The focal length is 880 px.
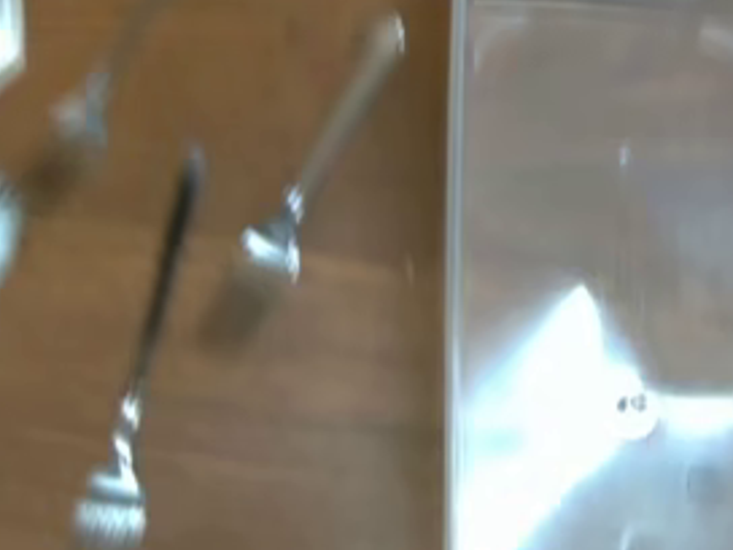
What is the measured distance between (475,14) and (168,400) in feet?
0.788

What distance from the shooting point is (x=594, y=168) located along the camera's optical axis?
0.414m

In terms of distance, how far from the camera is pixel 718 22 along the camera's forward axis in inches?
17.30

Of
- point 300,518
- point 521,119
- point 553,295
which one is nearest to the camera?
point 300,518

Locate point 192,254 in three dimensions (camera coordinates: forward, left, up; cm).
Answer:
(39.7, 7.8, 1.0)

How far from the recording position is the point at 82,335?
15.13 inches

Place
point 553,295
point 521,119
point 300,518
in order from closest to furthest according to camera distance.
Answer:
point 300,518, point 553,295, point 521,119

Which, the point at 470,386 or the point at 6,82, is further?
the point at 6,82

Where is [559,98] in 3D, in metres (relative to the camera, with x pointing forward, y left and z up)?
(0.426, -0.095, 0.087)

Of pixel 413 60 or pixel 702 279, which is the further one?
pixel 413 60

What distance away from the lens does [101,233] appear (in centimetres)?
40.0

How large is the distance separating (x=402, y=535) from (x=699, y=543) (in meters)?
0.121

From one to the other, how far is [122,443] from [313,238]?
0.391 ft

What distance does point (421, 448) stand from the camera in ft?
1.217

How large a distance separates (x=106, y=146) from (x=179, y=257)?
2.64 inches

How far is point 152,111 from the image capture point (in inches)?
16.52

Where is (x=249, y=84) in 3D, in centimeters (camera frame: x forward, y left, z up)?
(42.6, 5.7, 9.3)

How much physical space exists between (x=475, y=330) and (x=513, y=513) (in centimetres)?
7.8

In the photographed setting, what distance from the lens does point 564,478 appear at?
0.369 metres

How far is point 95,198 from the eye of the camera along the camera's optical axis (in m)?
0.405

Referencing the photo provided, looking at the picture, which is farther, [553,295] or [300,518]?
[553,295]

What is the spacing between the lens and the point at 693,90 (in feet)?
1.405

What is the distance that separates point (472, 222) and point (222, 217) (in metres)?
0.115
